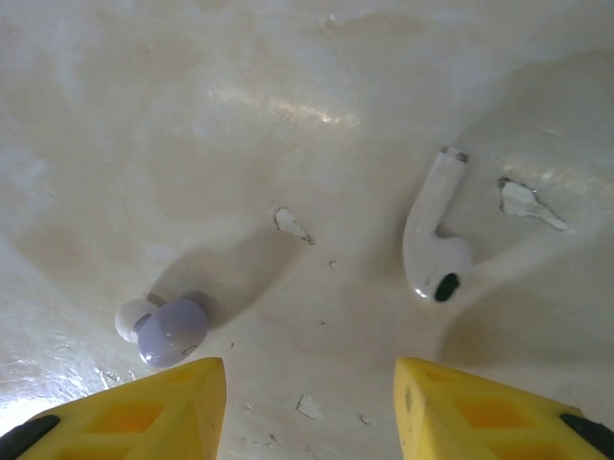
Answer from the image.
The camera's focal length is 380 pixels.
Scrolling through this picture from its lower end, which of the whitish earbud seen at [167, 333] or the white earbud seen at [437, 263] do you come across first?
The whitish earbud.
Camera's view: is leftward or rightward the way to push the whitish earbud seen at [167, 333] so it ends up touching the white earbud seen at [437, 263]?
Rightward.
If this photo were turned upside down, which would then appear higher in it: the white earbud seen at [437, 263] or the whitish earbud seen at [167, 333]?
The whitish earbud.
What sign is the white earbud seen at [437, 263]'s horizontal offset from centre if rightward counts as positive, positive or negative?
Positive.
